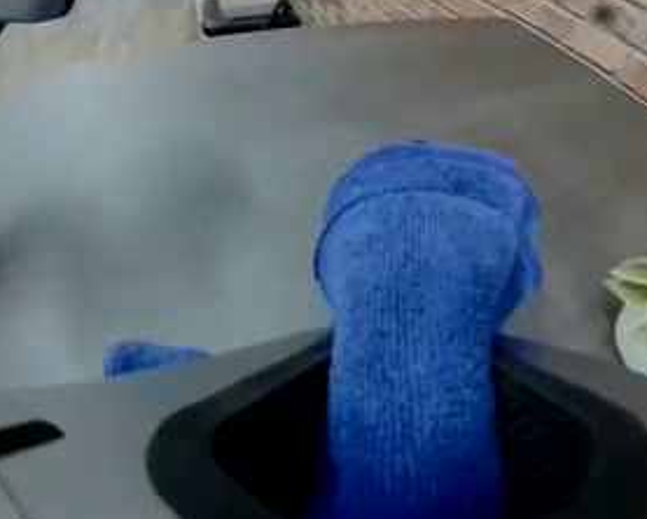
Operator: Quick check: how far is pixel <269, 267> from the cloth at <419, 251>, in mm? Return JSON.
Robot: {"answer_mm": 143}
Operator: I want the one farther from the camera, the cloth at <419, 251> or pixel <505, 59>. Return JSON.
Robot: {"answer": "pixel <505, 59>"}
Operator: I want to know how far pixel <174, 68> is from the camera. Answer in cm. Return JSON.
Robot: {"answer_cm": 35.3}
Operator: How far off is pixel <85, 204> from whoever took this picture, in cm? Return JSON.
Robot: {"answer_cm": 25.0}
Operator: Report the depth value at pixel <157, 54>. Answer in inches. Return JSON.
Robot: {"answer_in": 14.7}
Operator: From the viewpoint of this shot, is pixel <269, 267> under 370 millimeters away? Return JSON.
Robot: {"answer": true}
